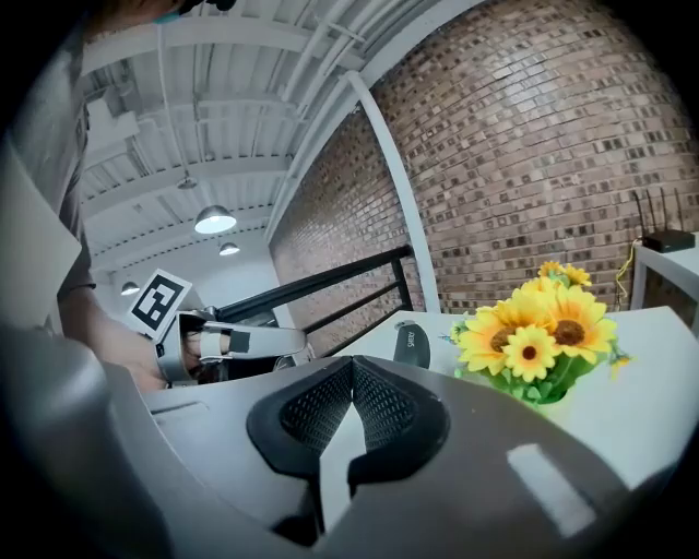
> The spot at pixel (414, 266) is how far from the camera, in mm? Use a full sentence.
The depth of the spot at pixel (414, 266) is 1219 mm.
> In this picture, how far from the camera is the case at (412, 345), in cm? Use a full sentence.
The distance between the lens and the case at (412, 345) is 27.6 cm.
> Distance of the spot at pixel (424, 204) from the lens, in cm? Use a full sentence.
The spot at pixel (424, 204) is at a depth of 100.6 cm.
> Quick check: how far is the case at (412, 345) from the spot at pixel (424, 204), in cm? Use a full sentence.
The distance of the case at (412, 345) from the spot at pixel (424, 204) is about 102.8 cm.
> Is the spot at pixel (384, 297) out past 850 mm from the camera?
Yes.
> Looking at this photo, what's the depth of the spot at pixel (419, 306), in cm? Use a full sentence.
The distance between the lens and the spot at pixel (419, 306) is 128.0 cm.
